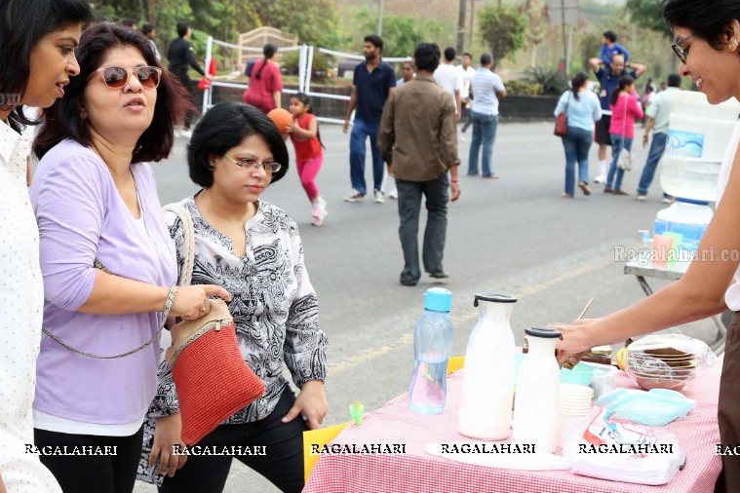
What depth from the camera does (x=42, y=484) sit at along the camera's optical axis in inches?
83.5

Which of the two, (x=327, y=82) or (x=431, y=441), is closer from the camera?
(x=431, y=441)

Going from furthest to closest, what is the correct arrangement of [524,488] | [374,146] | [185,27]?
1. [185,27]
2. [374,146]
3. [524,488]

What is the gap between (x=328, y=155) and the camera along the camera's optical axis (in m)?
17.1

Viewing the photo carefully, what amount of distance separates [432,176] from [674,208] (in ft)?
7.34

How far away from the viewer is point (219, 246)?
2.95 metres

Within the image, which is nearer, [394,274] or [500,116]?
[394,274]

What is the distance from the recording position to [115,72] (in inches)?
102

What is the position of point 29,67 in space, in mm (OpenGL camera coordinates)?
(-695, 365, -2056)

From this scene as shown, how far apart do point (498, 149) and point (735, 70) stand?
19.4 m

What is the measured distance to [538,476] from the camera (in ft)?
7.68

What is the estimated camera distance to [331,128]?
22.7 metres

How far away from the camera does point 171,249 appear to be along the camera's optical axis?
2739 millimetres

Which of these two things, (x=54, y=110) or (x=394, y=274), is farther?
(x=394, y=274)

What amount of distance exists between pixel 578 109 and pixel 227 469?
12.1m

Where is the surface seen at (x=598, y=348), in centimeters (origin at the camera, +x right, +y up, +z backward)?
(75, -34, -336)

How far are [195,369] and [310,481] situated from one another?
41 centimetres

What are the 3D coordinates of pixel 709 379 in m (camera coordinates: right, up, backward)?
(1.10, -0.43, -3.29)

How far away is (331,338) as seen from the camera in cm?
667

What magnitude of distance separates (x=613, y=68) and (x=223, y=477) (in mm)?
14671

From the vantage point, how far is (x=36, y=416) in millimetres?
2497

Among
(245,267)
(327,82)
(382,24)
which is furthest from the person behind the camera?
(382,24)

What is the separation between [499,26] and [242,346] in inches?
1797
